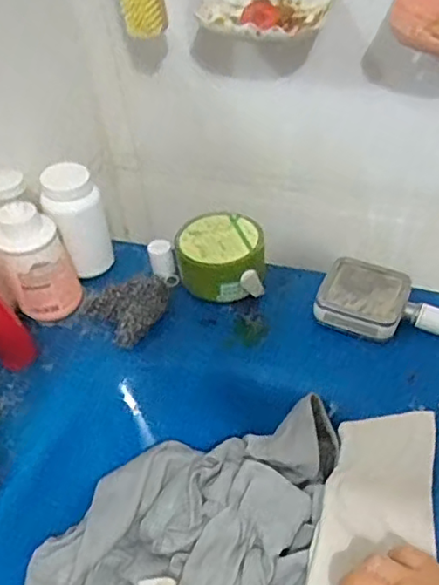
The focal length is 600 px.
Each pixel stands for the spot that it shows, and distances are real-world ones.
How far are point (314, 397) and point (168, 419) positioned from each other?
168 millimetres

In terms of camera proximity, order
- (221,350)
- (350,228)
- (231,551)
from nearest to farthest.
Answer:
1. (231,551)
2. (221,350)
3. (350,228)

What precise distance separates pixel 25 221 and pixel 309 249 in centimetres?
37.6

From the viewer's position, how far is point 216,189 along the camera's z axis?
0.837 meters

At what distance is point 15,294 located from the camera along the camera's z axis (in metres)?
0.681

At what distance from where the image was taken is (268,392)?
0.652m

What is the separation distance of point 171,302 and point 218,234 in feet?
0.316

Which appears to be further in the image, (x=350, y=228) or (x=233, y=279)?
(x=350, y=228)

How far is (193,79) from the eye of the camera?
29.70 inches

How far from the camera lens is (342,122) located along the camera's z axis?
72.4cm

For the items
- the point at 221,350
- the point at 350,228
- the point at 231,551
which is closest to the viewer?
the point at 231,551

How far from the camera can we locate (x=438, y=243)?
779mm

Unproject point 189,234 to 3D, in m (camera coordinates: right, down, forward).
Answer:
(-0.031, -0.060, 0.721)

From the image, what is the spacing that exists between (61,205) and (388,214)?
39.2 cm

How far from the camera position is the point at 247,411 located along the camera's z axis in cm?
65.0

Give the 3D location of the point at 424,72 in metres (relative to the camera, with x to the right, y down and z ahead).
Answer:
(0.209, -0.214, 0.648)

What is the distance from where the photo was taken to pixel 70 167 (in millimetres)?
699

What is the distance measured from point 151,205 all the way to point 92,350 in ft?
0.921

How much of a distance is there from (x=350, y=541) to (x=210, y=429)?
22.4 centimetres

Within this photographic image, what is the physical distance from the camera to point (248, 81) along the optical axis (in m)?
0.729

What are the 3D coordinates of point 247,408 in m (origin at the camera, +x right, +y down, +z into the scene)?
(0.032, 0.130, 0.652)

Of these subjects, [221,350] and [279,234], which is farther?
[279,234]
